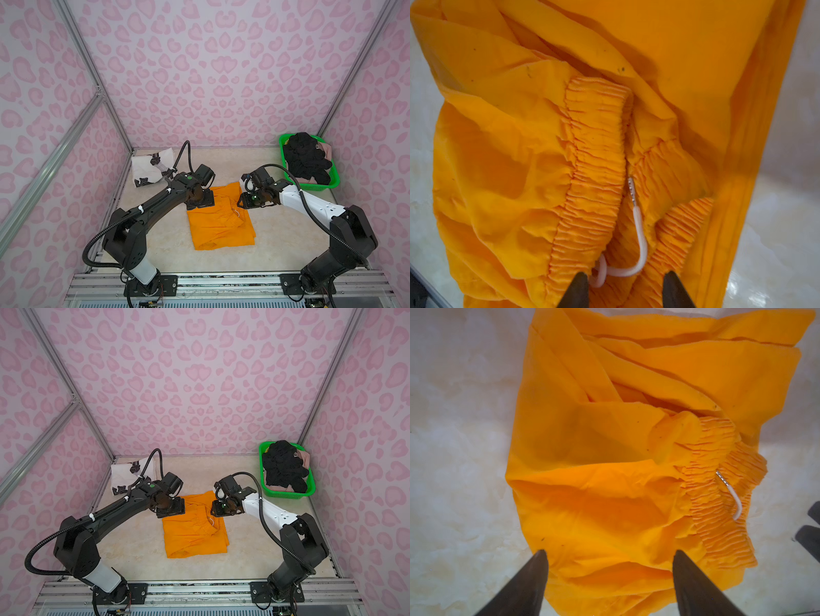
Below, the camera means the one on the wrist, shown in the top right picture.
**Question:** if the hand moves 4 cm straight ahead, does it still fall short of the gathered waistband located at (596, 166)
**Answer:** yes

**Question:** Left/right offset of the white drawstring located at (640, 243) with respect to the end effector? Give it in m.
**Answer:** 0.012 m right

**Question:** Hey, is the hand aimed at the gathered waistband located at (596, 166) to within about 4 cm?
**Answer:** yes

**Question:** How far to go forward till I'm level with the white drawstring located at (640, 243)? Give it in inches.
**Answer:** 1.7 in

